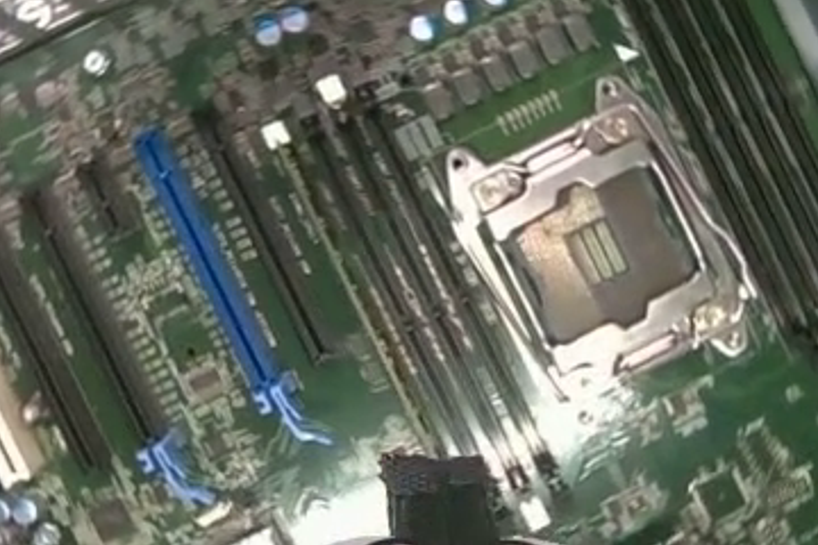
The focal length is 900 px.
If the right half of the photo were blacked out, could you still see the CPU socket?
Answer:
no
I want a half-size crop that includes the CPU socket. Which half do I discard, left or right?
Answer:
left
